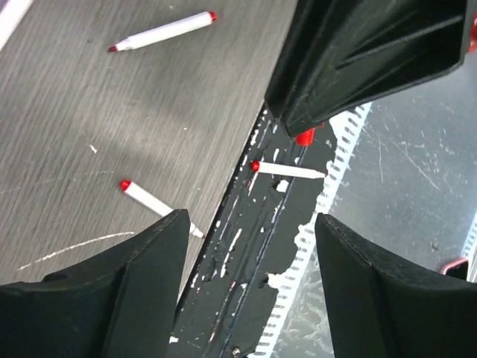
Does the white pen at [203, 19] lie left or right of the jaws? Going by the photo, left.
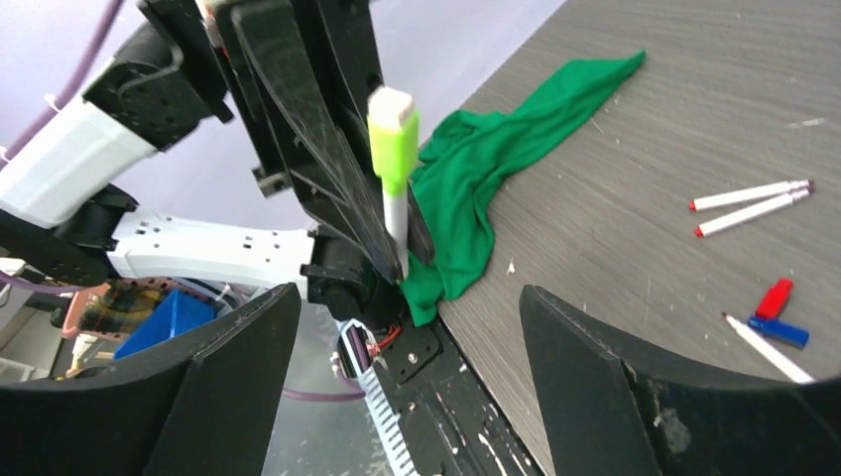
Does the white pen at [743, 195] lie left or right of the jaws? Going by the photo, right.
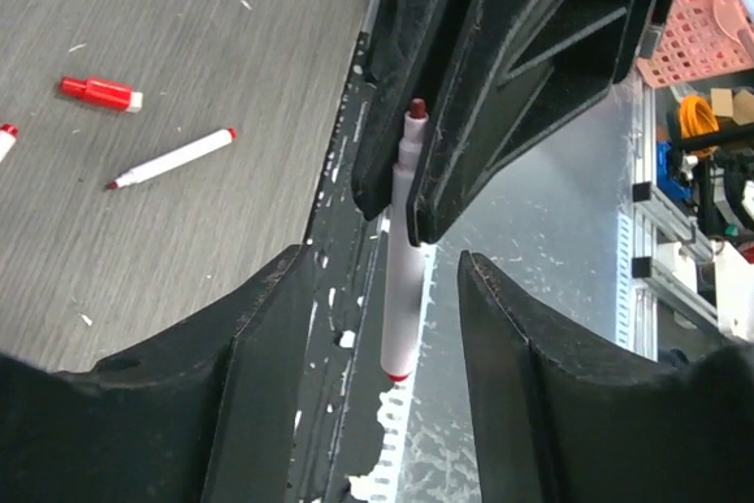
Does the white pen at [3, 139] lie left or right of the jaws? Going by the photo, left.
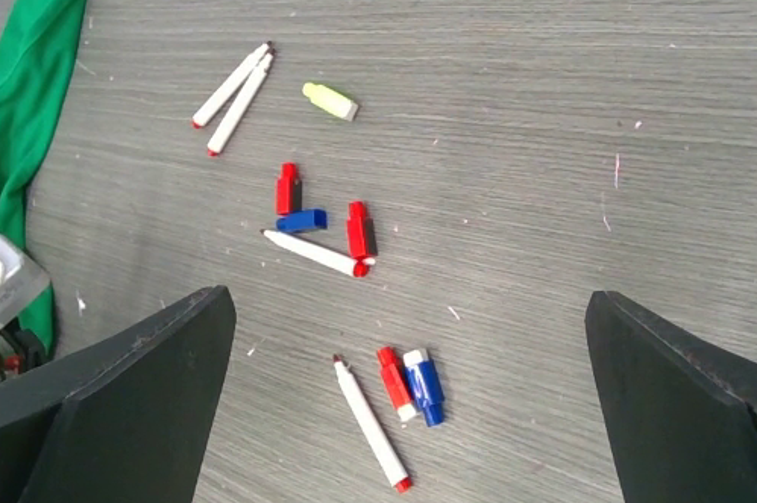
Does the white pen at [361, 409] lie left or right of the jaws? Going by the photo, left.
